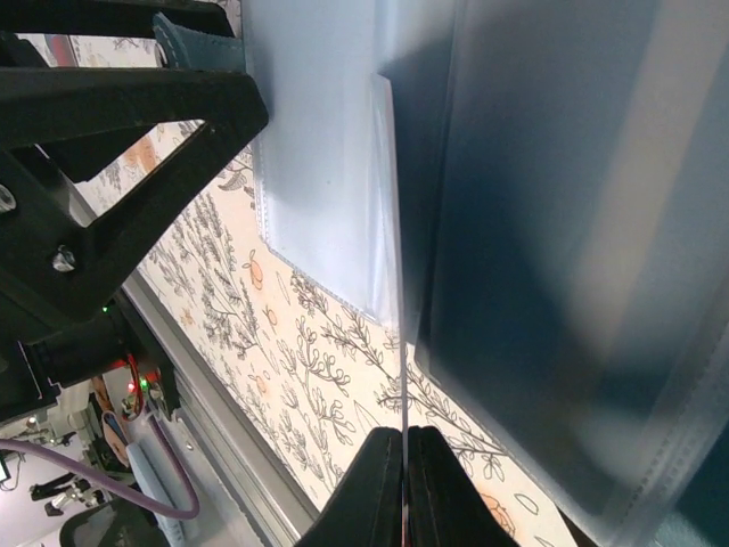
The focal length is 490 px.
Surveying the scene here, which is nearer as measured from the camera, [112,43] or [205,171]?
[205,171]

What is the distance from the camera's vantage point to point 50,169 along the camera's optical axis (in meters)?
0.17

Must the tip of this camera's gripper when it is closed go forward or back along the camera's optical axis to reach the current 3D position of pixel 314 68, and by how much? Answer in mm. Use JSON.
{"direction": "forward", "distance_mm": 20}

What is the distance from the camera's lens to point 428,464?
0.243 feet

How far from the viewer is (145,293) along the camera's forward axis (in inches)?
16.77

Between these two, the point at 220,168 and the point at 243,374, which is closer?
the point at 220,168

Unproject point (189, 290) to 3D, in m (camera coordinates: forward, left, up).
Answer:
(0.298, 0.103, -0.010)

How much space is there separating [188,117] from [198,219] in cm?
12.9

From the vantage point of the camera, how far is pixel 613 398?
0.07m

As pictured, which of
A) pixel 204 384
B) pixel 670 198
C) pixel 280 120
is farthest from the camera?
pixel 204 384

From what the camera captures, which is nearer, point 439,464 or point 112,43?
point 439,464

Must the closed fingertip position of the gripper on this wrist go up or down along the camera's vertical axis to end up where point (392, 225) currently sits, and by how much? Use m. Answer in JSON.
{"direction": "up", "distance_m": 0.045}

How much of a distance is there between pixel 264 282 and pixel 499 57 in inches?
5.85

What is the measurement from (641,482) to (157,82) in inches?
4.92

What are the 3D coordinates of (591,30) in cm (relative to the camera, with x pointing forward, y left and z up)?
(6.2, -3.0, 3.2)

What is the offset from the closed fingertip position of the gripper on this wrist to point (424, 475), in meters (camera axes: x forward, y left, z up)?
(-0.023, 0.000, 0.005)

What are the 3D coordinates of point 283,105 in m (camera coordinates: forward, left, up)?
(0.130, 0.021, 0.044)

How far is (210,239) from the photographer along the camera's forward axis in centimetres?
24.2

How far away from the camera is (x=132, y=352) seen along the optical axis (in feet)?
1.47

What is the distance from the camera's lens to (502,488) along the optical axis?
0.12 meters

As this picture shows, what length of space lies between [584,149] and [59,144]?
16.5 cm

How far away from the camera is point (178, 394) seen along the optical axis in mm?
409

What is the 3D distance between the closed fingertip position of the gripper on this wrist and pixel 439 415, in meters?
0.04

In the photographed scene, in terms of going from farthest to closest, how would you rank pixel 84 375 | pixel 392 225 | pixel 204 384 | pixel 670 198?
pixel 84 375, pixel 204 384, pixel 392 225, pixel 670 198

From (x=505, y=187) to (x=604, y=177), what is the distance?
0.02 m

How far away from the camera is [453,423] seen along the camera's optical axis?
13.3 cm
